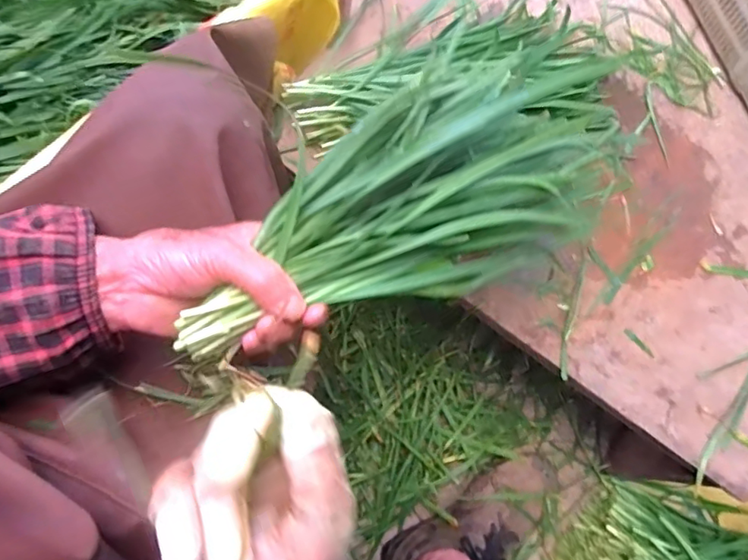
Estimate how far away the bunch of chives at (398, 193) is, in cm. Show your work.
Opposite edges: (174, 322), (599, 210)
True span ≈ 31.0 cm
Span in the image = √((599 − 174)² + (322 − 210)²) = 440 px
Focal length ≈ 540 px
Depth = focal length × true span / span in the image = 540 × 31.0 / 440 = 38.0 cm
